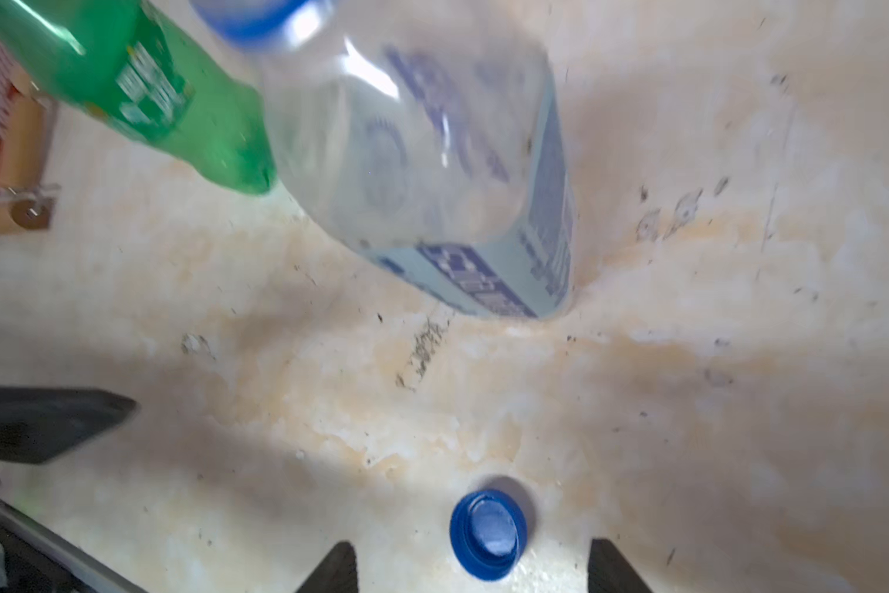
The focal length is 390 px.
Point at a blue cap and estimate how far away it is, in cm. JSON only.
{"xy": [487, 521], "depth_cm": 17.6}
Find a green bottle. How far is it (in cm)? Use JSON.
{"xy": [103, 53], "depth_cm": 17.7}
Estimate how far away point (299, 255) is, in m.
0.251
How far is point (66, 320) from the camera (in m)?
0.350
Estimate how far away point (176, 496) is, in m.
0.259
